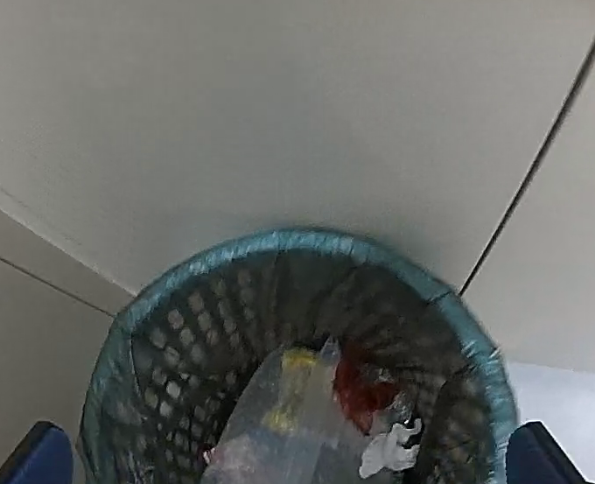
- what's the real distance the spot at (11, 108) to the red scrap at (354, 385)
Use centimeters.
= 39.2
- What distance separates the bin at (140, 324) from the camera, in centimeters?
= 34.0
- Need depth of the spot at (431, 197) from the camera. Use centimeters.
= 27.5
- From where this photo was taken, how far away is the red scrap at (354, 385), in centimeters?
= 51.3
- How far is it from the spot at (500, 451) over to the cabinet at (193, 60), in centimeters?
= 26.4
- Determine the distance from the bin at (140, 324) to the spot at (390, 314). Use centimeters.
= 17.9
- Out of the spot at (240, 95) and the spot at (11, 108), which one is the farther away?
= spot at (11, 108)
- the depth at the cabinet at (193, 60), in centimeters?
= 20.4
